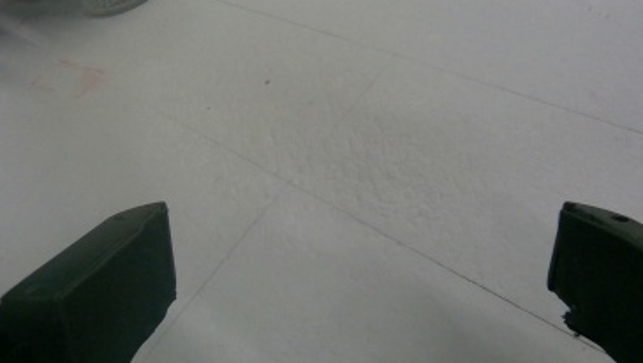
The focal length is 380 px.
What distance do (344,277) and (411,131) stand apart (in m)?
0.075

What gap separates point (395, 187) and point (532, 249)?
0.056 meters

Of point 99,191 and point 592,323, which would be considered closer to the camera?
point 592,323

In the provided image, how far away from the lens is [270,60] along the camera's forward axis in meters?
0.218

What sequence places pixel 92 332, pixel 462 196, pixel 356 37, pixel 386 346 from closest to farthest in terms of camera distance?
pixel 92 332 → pixel 386 346 → pixel 462 196 → pixel 356 37

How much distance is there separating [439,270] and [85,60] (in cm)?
24.6

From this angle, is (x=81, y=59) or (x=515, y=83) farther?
(x=81, y=59)

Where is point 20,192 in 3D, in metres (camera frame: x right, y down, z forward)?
(-0.151, 0.006, 0.192)

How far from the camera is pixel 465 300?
0.133 meters

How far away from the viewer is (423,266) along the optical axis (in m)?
0.141

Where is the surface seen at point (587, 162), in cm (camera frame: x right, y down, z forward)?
(10.9, -0.8, 15.5)

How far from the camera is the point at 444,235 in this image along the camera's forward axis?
0.147 metres

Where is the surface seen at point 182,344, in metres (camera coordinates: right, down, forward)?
(-0.051, 0.060, 0.139)

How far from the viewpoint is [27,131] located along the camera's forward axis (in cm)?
21.6

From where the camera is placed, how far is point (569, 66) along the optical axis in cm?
18.5

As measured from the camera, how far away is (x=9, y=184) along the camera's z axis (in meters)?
0.196

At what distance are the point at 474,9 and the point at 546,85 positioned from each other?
0.067 meters

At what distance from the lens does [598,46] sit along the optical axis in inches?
7.45

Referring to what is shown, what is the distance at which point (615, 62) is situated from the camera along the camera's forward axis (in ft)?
0.597

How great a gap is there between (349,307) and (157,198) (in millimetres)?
102

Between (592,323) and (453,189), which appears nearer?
(592,323)

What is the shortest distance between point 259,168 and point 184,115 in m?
0.059

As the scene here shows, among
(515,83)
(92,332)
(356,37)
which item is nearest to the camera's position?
(92,332)
